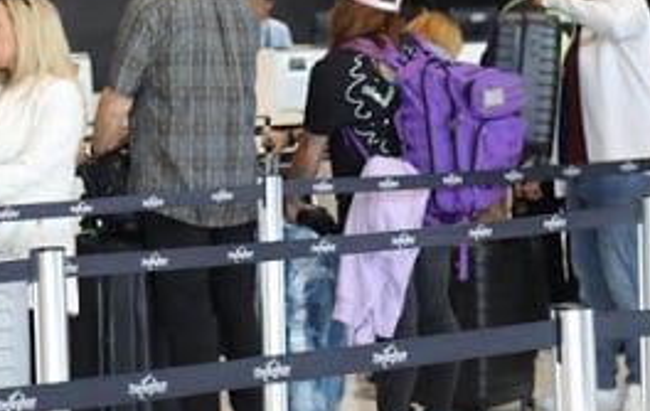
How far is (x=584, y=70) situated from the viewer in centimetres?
843

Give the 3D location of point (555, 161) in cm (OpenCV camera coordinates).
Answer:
(82, -16, 936)

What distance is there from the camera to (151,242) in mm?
7146

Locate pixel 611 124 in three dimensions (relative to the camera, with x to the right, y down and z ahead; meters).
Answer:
(0.91, -0.26, 8.36)

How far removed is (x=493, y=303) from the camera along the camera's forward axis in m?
8.42

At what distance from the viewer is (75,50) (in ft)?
45.9

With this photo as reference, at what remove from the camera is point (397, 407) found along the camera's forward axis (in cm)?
746

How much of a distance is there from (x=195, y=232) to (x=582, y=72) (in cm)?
188

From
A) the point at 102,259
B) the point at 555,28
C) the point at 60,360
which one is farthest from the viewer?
the point at 555,28

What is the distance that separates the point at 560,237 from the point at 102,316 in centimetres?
233

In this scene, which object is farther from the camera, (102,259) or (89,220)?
(89,220)

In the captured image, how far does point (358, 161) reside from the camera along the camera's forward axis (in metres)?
7.62

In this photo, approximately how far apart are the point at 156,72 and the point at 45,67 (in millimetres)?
311

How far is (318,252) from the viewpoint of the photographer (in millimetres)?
6083

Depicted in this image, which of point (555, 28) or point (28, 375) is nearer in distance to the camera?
point (28, 375)

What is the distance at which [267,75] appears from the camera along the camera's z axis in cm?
1241

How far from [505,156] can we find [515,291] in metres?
0.76

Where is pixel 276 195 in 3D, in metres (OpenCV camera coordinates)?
(-0.13, -0.03, 7.02)

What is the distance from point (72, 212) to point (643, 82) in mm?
2261

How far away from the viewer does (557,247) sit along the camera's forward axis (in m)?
9.04

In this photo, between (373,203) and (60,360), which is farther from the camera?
(373,203)

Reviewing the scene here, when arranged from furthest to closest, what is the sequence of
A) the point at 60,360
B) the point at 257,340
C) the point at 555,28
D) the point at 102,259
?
the point at 555,28 > the point at 257,340 > the point at 102,259 > the point at 60,360

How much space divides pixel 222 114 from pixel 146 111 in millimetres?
216
